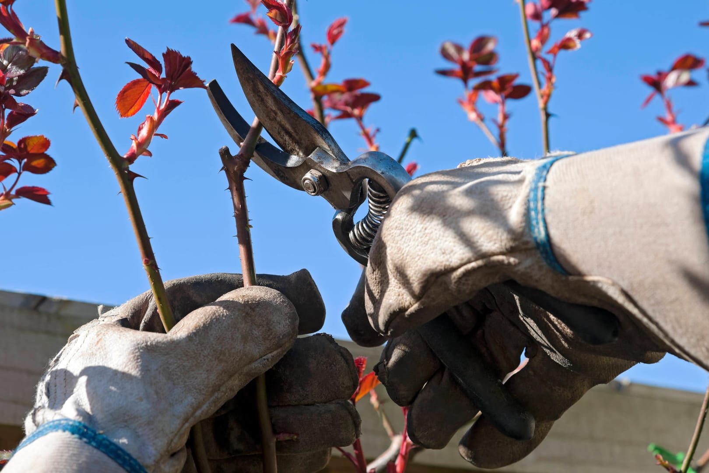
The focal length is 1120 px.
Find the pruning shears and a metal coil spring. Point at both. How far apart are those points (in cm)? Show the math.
Pruning shears: at (357, 238), depth ≈ 50.0 cm
Metal coil spring: at (371, 217), depth ≈ 49.0 cm
Difference across the image ≈ 1.1 cm
Depth difference = 50.0 - 49.0 = 1.0 cm
Total distance = sqrt(difference across the image^2 + depth difference^2) = sqrt(1.1^2 + 1.0^2) = 1.5 cm
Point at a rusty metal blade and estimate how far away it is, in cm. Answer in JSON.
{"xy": [282, 113], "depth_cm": 50.2}
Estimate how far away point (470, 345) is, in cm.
51.4
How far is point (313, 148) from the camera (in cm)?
51.4
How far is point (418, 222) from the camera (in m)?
0.427
